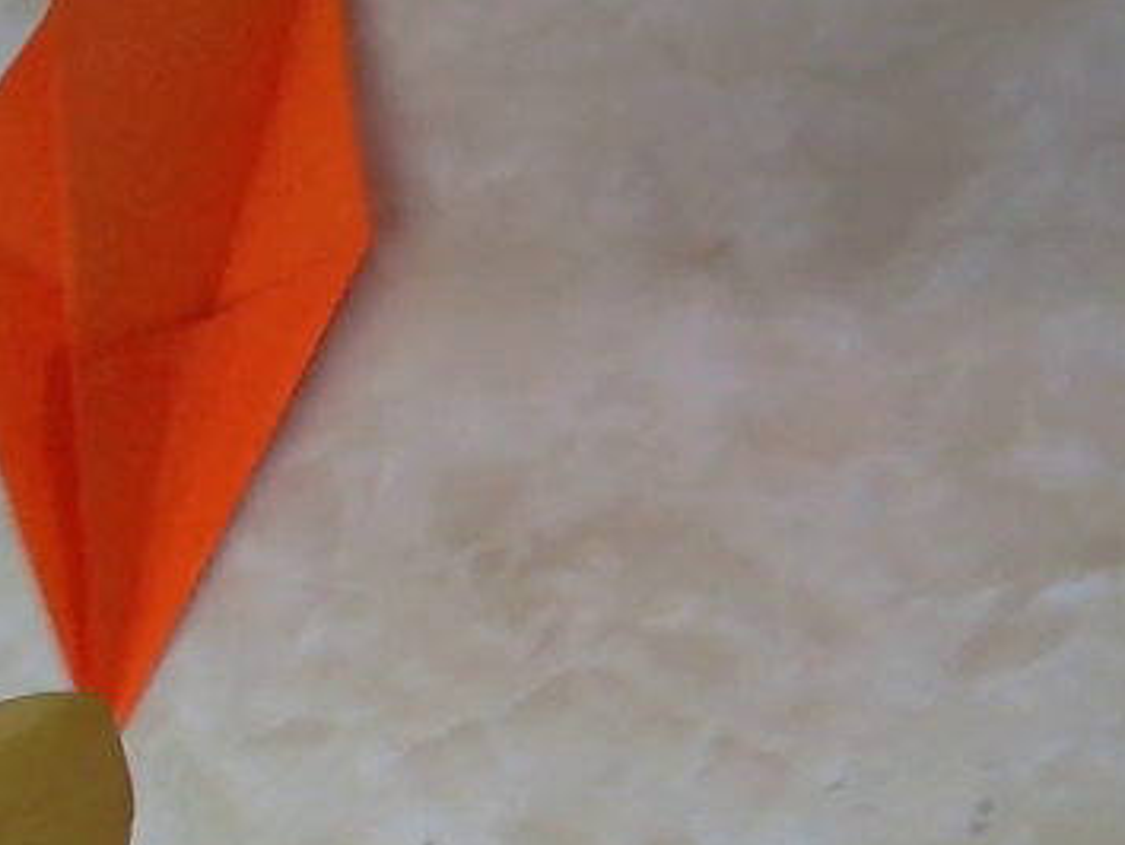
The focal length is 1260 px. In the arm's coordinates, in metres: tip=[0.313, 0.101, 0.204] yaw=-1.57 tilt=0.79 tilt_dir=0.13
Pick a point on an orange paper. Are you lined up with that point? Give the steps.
Orange paper: pixel (144, 223)
Going straight down, the gripper lands at: (851, 732)
Offset right in the picture ~ -0.164 m
Offset up in the picture ~ 0.115 m
Picture right, in the arm's axes = (cos(yaw), sin(yaw)) = (cos(-1.57), sin(-1.57)) = (0.001, -1.000)
Picture up, in the arm's axes = (-sin(yaw), cos(yaw)) = (1.000, 0.001)
Move = offset right * picture right + offset up * picture up = -0.164 * (0.001, -1.000) + 0.115 * (1.000, 0.001) = (0.115, 0.164) m
Goal = tip + move = (0.313, 0.101) + (0.115, 0.164) = (0.428, 0.265) m
Length of the move = sqrt(0.115**2 + 0.164**2) = 0.200 m
Lined up (within 0.02 m)? 0.200 >= 0.02, so no
